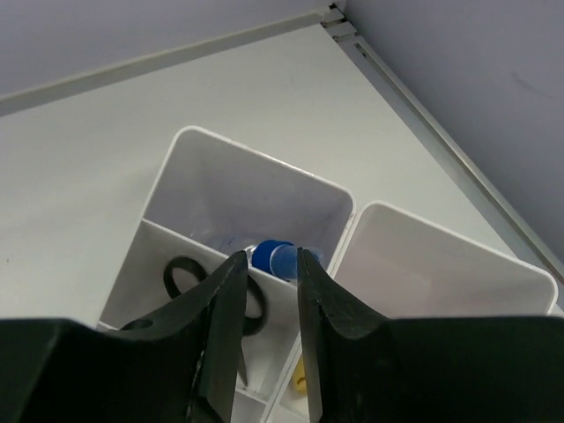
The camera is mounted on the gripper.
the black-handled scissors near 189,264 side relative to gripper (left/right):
Left.
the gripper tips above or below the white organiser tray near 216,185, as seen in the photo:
Below.
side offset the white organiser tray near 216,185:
3 cm to the left.
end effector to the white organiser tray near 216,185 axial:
6 cm.
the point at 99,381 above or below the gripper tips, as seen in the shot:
Below.
